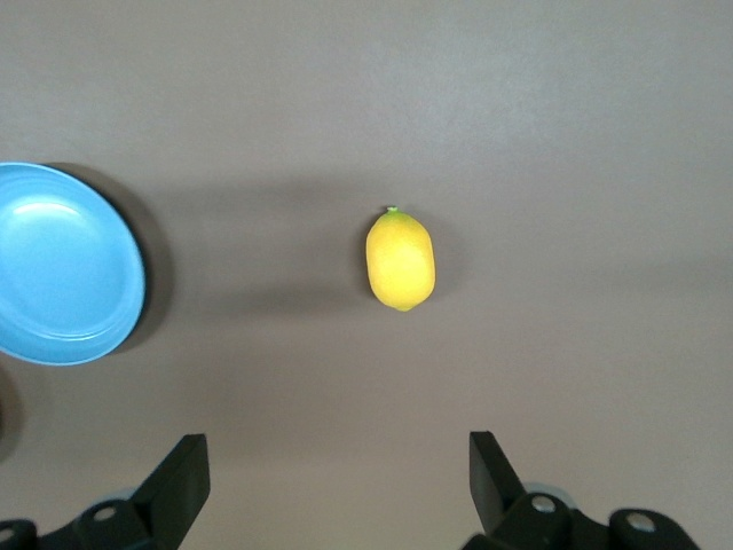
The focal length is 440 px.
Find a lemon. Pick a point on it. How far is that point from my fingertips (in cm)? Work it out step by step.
Where the fingertips would meet: at (340, 438), depth ≈ 16.4 cm
Lemon: at (399, 258), depth ≈ 36.5 cm
Ahead = object depth − fingertip depth = 36.5 − 16.4 = 20.1 cm
Right of the fingertips ≈ 3.5 cm
Down from the fingertips ≈ -7.5 cm
Straight-line distance = √(ahead² + right² + down²) = √(20.1² + 3.5² + (-7.5)²) = 21.7 cm
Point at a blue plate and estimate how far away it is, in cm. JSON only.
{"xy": [64, 262], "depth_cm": 42.3}
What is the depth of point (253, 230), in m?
0.419
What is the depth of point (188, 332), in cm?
45.1
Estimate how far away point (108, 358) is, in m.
0.462
